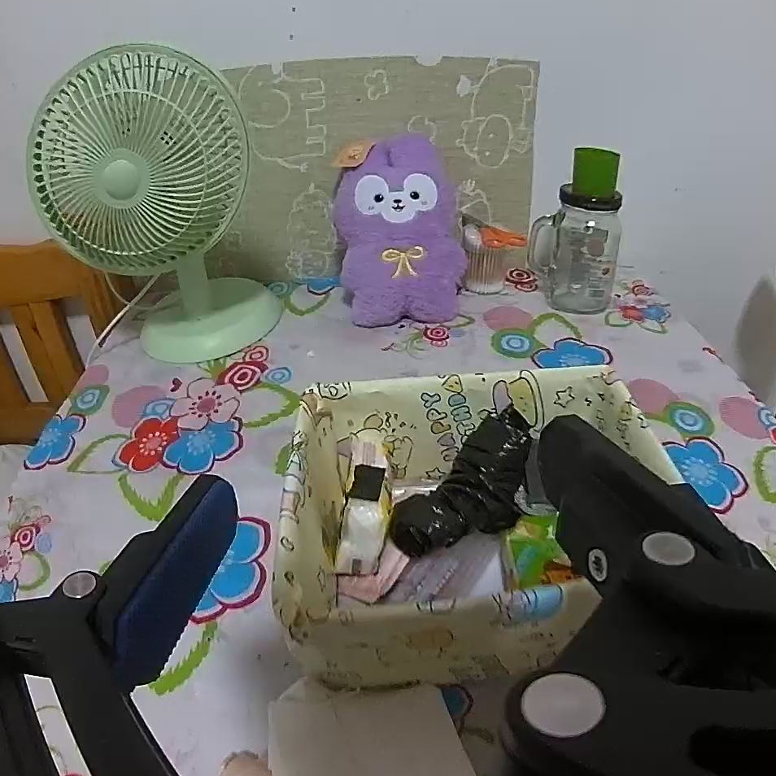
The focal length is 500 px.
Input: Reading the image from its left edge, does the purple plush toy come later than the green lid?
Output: no
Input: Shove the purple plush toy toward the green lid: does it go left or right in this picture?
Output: right
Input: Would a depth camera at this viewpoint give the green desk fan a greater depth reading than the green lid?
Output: no
